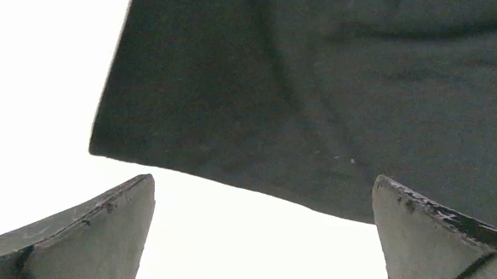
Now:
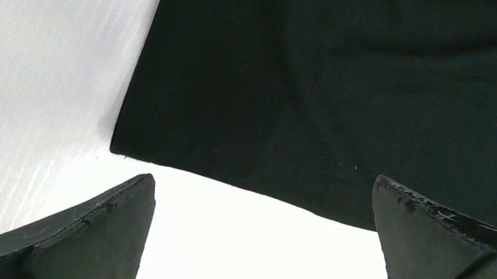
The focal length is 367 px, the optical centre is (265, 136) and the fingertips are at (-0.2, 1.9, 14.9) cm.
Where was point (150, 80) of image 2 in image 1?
[130, 75]
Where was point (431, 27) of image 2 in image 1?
[433, 9]
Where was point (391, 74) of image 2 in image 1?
[390, 61]
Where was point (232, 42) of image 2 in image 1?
[217, 31]
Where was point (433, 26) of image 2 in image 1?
[435, 8]
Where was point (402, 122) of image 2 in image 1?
[402, 111]
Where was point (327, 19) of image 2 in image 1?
[320, 4]
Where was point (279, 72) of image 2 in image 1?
[269, 63]
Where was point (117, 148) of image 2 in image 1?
[97, 149]
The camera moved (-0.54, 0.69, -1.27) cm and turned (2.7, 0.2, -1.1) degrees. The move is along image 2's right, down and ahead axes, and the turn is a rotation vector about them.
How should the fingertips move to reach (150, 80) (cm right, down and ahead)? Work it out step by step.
Same point in image 1: (130, 75)
Lens distortion: small
Without the rotation = (130, 75) rotated by (-2.7, -0.2, 1.1) degrees = (130, 90)
Disparity in x = 130 - 150 = -20 px
Pixels from centre = 130 - 265 = -135 px
Depth = (focal length × move right - pixels from centre × move ahead) / disparity = (367 × (-0.54) - (-135) × (-1.27)) / (-20) = (-198.18 - 171.45) / (-20) = -369.63 / (-20) = 18.5 cm
Right of the camera = (x - centre x) × depth / focal length = (150 - 265) × 18.5 / 367 = -5.8 cm
Down from the camera = (y - centre y) × depth / focal length = (80 - 136) × 18.5 / 367 = -2.8 cm
From the fingertips = (right, down, depth) - fingertips = (-5.8, -2.8, 18.5) - (-0.2, 1.9, 14.9) = (-5.6, -4.7, 3.6) cm
Is that point where the fingertips would close? no
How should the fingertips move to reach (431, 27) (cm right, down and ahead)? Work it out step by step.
Same point in image 1: (433, 9)
Lens distortion: small
Without the rotation = (433, 9) rotated by (-2.7, -0.2, 1.1) degrees = (431, 31)
Disparity in y = 31 - 27 = 4 px, too small to triangulate
Depth by eye ≈ 24.4 cm
Right of the camera ≈ 11.2 cm
Down from the camera ≈ -7.3 cm
From the fingertips = (right, down, depth) - fingertips = (11.2, -7.3, 24.4) - (-0.2, 1.9, 14.9) = (11.4, -9.2, 9.5) cm
Is that point where the fingertips would close? no
